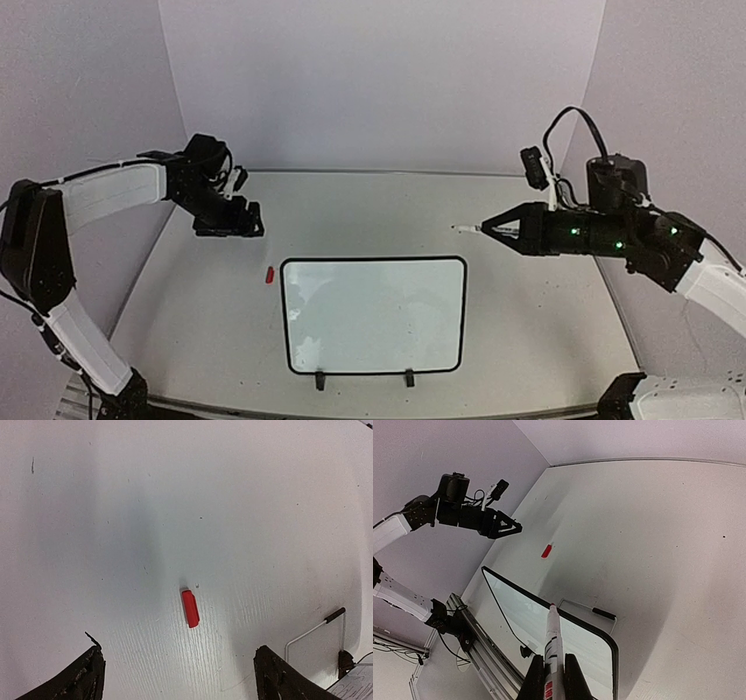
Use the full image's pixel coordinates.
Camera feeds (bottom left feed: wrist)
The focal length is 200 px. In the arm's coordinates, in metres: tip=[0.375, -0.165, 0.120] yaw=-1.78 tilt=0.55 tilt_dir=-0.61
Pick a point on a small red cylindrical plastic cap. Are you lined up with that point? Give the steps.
Small red cylindrical plastic cap: pixel (190, 608)
Where the gripper would land: (156, 608)
Gap right in the picture ≈ 0.037 m
Gap up in the picture ≈ 0.000 m
Picture right, in the arm's axes = (cos(yaw), sin(yaw)) = (cos(-1.78), sin(-1.78)) = (-0.208, -0.978)
Picture up, in the arm's axes = (-sin(yaw), cos(yaw)) = (0.978, -0.208)
Move = gap right · picture right + gap up · picture up = 0.037 · (-0.208, -0.978) + 0.000 · (0.978, -0.208) = (-0.008, -0.036) m
Target = tip + move = (0.375, -0.165) + (-0.008, -0.036) = (0.367, -0.201) m
Distance to move = √((-0.008)² + (-0.036)²) = 0.037 m
Lined up (within 0.02 m)? 0.037 ≥ 0.02, so no
